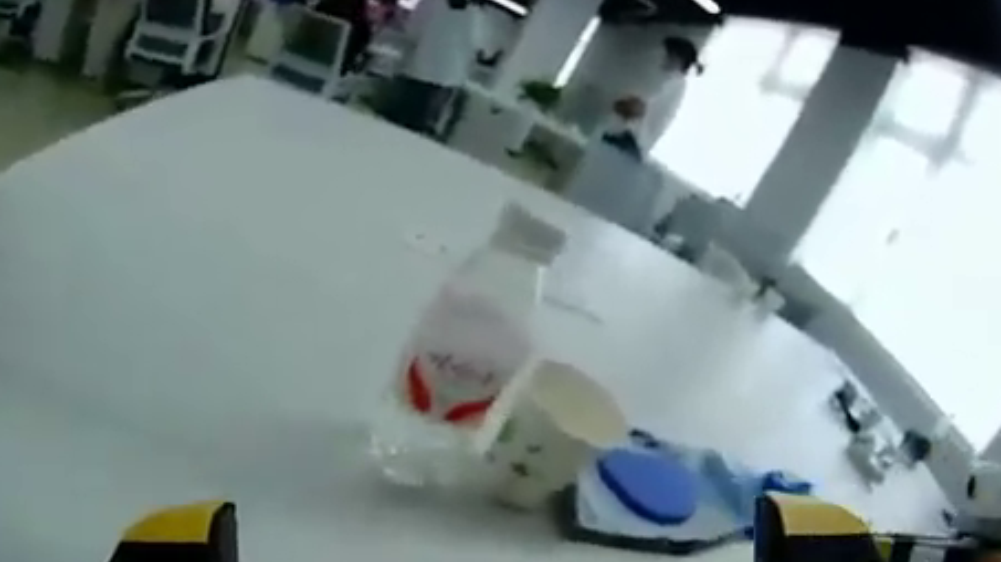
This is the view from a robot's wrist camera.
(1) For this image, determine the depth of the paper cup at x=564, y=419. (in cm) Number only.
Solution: 26.1
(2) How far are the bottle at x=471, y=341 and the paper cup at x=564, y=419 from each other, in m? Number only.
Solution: 0.083
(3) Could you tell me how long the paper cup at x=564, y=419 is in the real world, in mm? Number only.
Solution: 88
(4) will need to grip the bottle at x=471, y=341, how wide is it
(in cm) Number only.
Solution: 5.4
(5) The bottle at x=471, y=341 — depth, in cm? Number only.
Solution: 21.6
